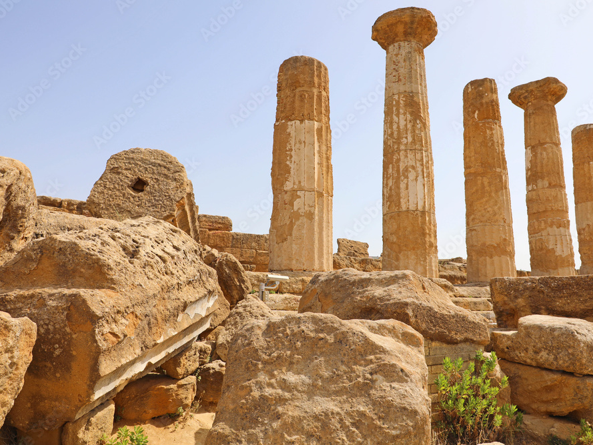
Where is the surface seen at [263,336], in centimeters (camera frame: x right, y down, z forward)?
(-21, 73, 304)

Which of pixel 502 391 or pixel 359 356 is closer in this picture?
pixel 359 356

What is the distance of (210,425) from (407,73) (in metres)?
8.84

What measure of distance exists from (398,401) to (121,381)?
182cm

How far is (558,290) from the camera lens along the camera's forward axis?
229 inches

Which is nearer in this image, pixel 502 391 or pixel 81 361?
pixel 81 361

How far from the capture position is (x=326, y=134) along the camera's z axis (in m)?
9.85

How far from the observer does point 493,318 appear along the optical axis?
8498mm

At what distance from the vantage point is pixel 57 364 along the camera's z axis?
9.40 feet

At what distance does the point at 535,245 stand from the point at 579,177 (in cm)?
465

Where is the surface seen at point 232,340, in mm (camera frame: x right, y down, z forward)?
(-416, 769, 3122)

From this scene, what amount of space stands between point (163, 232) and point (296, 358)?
6.64 feet

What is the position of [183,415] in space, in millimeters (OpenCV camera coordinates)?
(-919, 1573, 3919)

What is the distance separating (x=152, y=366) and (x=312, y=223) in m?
6.11

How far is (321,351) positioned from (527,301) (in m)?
4.09

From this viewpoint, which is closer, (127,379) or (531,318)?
(127,379)

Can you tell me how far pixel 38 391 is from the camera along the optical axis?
114 inches

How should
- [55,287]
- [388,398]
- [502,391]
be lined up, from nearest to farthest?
[388,398]
[55,287]
[502,391]

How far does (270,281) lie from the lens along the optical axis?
7680 millimetres

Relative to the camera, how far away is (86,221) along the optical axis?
16.8 feet

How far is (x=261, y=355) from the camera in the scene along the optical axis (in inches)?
114

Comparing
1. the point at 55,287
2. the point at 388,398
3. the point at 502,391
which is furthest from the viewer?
the point at 502,391

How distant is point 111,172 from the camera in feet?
19.8
